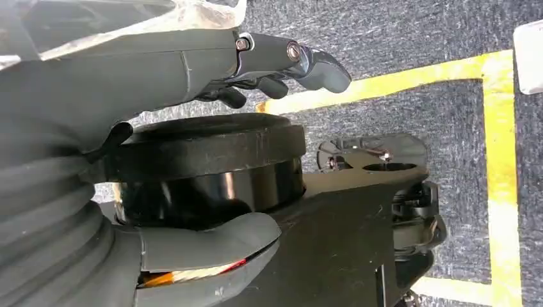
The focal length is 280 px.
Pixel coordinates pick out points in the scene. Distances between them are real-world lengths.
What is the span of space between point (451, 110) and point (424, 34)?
0.20m

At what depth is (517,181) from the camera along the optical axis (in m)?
0.61

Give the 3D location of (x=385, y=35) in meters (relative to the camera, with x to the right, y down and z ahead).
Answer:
(0.295, -0.309, 0.710)

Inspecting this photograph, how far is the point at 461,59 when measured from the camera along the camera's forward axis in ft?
2.08

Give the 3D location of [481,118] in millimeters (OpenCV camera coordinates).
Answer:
(483, -86, 629)

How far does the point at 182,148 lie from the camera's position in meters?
0.13

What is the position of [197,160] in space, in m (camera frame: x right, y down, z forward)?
(-0.034, 0.002, 0.128)

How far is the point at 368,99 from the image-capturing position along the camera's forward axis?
2.468ft

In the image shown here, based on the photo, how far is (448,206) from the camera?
68.5 centimetres

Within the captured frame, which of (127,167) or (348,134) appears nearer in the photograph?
(127,167)

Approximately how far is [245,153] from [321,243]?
74 mm

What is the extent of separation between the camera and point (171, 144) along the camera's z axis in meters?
0.13

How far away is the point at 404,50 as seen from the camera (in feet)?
2.27

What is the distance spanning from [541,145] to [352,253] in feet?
2.17

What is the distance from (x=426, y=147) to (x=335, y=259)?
2.084 ft

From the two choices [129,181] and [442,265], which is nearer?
[129,181]

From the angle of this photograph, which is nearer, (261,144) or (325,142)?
(261,144)

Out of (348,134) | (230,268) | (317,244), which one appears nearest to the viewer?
(230,268)

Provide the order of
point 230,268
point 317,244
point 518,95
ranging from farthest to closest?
point 518,95
point 317,244
point 230,268

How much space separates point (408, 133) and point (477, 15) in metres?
0.29

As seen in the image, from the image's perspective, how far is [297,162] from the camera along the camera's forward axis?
0.556 ft

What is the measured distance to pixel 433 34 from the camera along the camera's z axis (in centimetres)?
65.5

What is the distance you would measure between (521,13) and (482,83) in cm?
14.7
